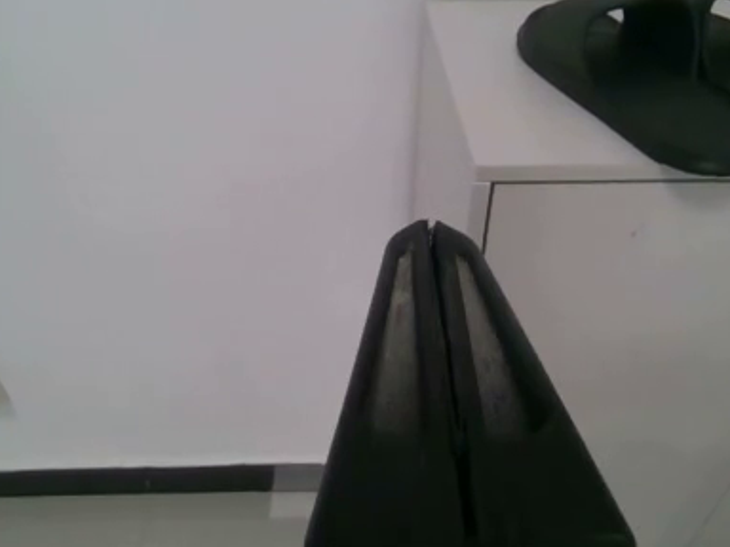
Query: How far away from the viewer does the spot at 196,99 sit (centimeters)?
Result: 50.0 centimeters.
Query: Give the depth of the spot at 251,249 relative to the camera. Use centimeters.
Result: 59.3 centimeters.
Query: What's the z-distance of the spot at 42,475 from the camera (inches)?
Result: 31.5 inches.
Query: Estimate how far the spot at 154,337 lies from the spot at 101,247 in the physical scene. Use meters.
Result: 0.121 meters.
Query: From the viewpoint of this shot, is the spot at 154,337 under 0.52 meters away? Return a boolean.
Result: False
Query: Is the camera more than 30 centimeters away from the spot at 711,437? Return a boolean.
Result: True
